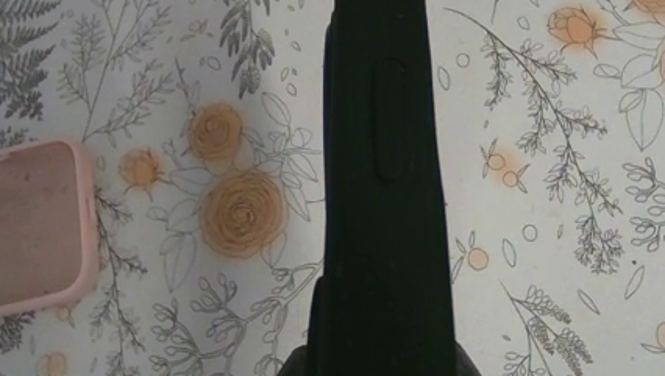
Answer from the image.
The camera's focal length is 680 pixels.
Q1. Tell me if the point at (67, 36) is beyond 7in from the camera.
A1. Yep.

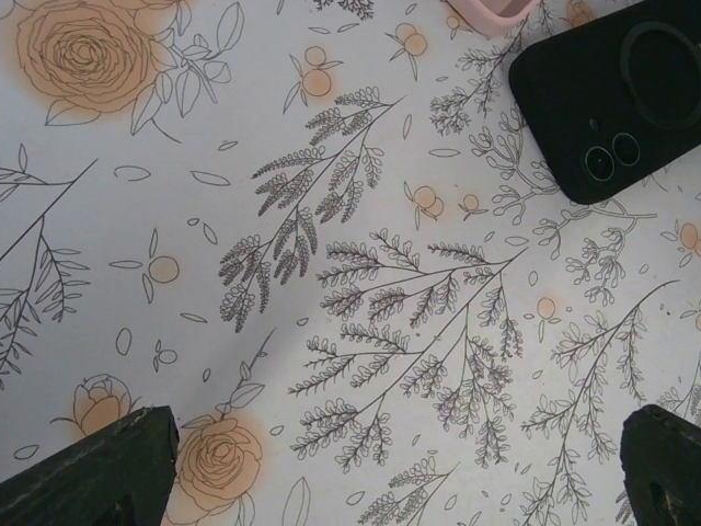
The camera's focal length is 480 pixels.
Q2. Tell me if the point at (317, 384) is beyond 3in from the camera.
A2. Yep.

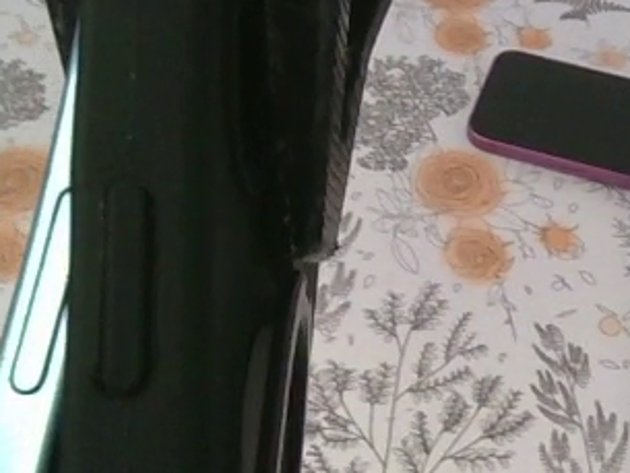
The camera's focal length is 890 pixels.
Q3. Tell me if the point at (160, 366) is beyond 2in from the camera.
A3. Yep.

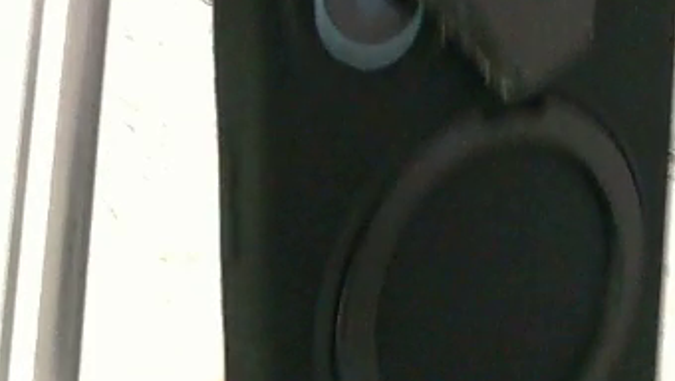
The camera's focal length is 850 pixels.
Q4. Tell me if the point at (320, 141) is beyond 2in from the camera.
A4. Yep.

